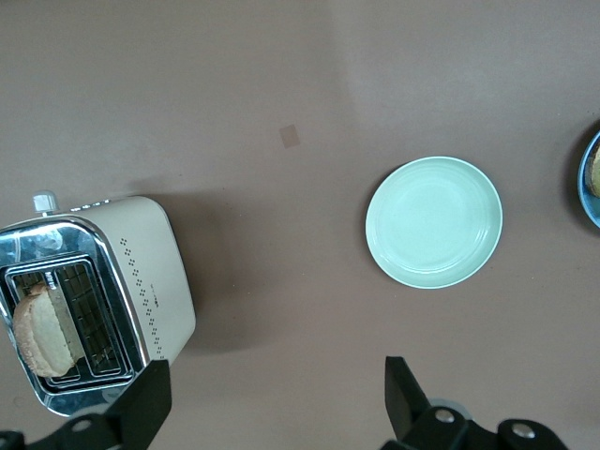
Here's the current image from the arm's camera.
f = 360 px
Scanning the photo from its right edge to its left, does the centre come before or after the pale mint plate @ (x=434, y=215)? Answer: after
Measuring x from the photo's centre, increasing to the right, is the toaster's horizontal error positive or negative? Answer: negative
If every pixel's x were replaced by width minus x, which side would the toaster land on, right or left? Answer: right
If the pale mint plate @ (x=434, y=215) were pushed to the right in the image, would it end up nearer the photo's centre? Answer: no
